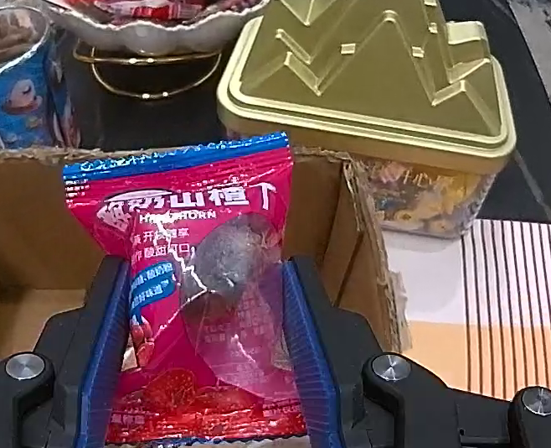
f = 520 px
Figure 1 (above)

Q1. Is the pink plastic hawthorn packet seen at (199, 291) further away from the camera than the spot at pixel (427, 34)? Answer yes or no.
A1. no

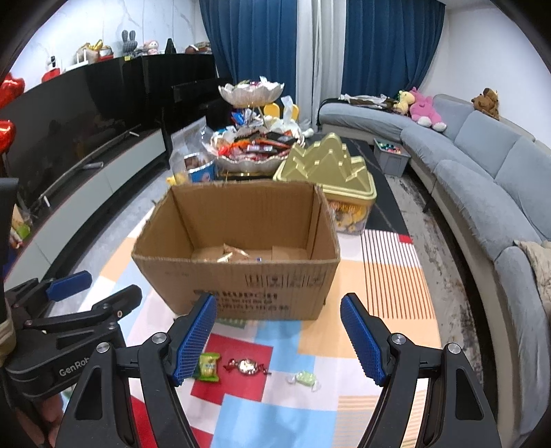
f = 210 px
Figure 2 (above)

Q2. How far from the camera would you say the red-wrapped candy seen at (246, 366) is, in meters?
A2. about 0.239 metres

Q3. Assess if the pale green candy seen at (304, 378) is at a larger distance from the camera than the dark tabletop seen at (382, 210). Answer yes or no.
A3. no

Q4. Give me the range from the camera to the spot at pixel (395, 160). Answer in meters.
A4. about 1.407 metres

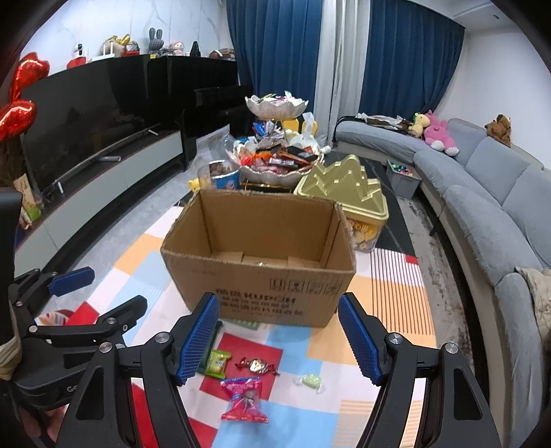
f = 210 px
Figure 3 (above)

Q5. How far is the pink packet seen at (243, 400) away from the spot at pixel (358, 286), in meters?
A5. about 0.292 metres

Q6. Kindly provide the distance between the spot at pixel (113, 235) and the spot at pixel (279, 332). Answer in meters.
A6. about 1.294 metres

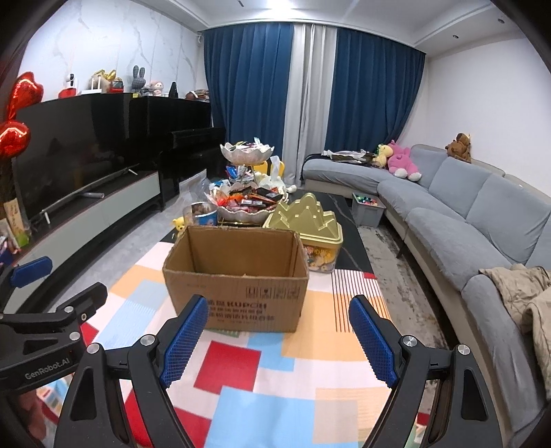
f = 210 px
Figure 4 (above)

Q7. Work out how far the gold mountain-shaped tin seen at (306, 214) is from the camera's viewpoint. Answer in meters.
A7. about 0.516 metres

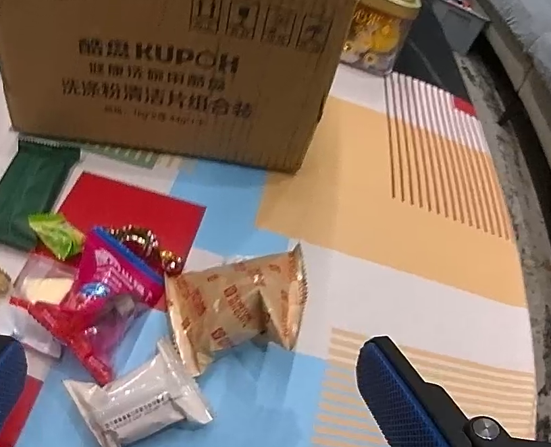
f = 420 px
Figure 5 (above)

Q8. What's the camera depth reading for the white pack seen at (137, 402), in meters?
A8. about 0.176 metres

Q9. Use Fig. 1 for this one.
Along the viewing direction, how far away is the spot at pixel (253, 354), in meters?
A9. about 0.113 metres

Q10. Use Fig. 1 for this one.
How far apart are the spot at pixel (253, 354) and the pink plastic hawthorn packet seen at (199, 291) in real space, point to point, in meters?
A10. about 0.019 metres

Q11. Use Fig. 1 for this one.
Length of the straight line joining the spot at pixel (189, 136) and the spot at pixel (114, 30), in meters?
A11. about 0.118 metres

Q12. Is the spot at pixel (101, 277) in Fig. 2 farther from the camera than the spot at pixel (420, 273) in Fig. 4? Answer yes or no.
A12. no

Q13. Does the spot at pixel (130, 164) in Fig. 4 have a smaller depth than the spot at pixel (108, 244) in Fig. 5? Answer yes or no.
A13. no

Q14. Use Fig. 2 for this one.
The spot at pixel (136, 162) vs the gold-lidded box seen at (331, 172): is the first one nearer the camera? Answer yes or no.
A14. no

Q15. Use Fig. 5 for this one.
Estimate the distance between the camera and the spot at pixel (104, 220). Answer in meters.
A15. about 0.262 metres

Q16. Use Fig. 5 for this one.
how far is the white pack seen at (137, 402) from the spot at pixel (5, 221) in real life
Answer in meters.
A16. about 0.154 metres

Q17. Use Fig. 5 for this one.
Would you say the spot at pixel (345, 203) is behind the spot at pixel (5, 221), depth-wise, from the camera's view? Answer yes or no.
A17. yes

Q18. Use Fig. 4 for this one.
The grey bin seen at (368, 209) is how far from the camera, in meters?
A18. about 1.694 metres

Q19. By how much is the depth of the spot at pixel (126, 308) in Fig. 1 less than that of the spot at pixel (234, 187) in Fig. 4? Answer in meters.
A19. 0.708 metres

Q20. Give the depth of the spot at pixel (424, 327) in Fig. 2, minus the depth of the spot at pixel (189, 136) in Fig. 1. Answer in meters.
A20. -0.176 metres

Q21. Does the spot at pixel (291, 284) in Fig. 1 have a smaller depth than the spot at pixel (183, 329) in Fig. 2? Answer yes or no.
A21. no

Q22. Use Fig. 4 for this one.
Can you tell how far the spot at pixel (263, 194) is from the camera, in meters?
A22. about 0.724 metres

